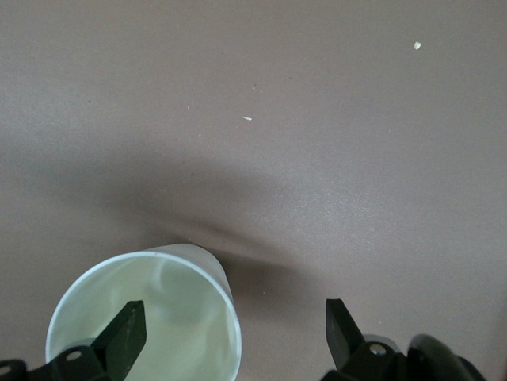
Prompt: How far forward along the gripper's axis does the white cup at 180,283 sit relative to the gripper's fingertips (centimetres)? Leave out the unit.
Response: 3.3

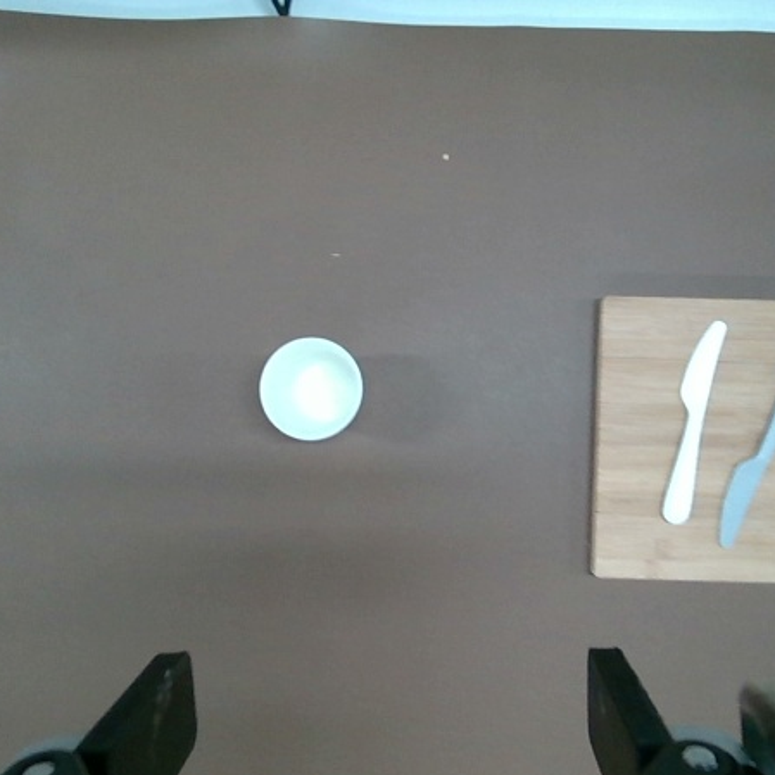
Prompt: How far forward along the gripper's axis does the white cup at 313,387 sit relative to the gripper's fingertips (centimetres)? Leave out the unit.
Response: 37.2

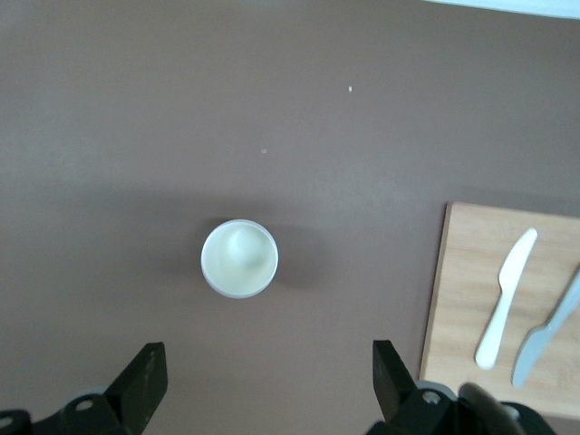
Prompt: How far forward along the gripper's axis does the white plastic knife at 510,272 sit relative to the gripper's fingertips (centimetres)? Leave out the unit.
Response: 23.8

